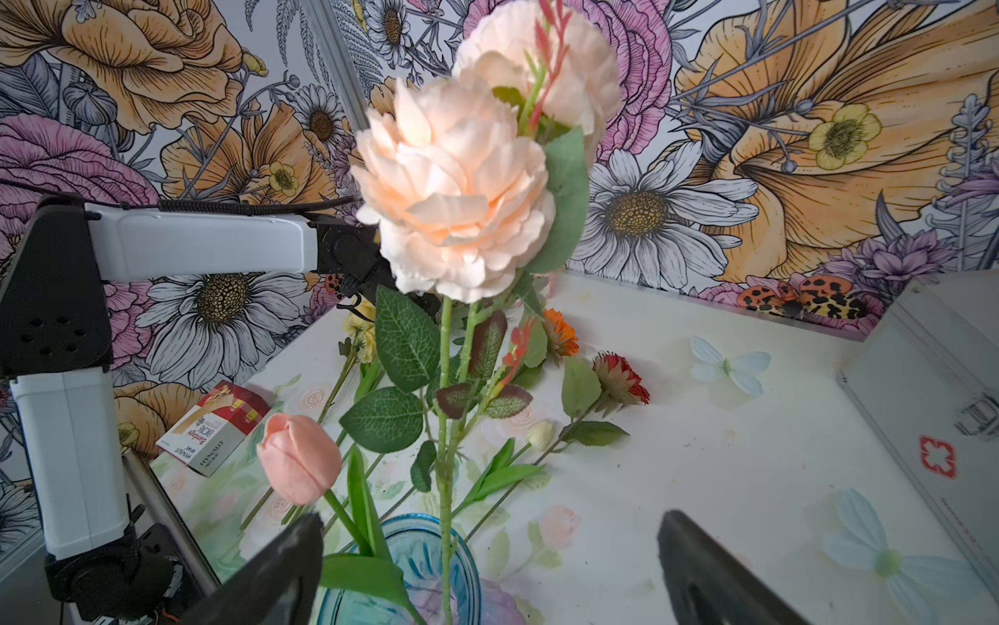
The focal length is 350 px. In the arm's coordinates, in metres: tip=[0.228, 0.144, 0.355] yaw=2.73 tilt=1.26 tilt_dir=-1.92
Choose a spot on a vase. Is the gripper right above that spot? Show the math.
Vase: pixel (427, 552)
Spot straight below the gripper: below the image
Offset right in the image ≈ -0.075 m
Offset up in the image ≈ 0.036 m
Image right, in the arm's axes = (cos(yaw), sin(yaw)) = (cos(2.73), sin(2.73)) = (-0.916, 0.400)
Image up, in the arm's axes = (-sin(yaw), cos(yaw)) = (-0.400, -0.916)
Move = offset right × image right + offset up × image up = -0.075 × (-0.916, 0.400) + 0.036 × (-0.400, -0.916) = (0.054, -0.063) m
New position = tip + move = (0.228, 0.144) + (0.054, -0.063) = (0.282, 0.081) m
Distance to move = √(0.054² + (-0.063)²) = 0.083 m
Lined up (within 0.02 m)? 0.083 ≥ 0.02, so no
